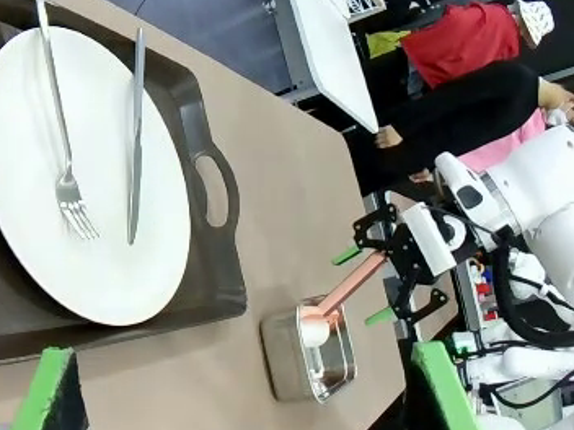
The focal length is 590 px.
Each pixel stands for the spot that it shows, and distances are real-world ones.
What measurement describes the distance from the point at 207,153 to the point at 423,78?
235.4 cm

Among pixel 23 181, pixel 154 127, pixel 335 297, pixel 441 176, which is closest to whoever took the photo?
pixel 23 181

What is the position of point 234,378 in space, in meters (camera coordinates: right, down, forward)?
(-0.055, 0.176, 0.617)

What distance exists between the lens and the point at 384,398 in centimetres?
109.9

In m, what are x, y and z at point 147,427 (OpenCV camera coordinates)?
(-0.115, 0.180, 0.467)

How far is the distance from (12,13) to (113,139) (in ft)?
0.475

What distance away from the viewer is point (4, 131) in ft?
1.266

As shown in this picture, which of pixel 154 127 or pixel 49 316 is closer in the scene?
pixel 49 316

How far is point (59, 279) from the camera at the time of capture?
0.400 meters

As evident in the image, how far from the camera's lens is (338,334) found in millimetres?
831

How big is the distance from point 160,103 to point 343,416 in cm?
54.9

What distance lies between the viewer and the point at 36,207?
40.1 cm

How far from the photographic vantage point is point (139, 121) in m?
0.537

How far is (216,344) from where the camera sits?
603 millimetres

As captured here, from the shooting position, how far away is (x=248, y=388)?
0.638 meters

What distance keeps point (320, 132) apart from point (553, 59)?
11.886 feet

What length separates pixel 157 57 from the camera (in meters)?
0.602

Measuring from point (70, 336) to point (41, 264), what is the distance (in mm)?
62

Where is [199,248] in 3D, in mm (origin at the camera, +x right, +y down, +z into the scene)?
(-92, 35, 619)

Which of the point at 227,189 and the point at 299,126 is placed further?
the point at 299,126

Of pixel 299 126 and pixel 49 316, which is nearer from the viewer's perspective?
pixel 49 316

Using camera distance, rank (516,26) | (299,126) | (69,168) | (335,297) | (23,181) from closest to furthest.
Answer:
(23,181), (69,168), (335,297), (299,126), (516,26)

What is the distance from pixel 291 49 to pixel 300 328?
2.859 feet
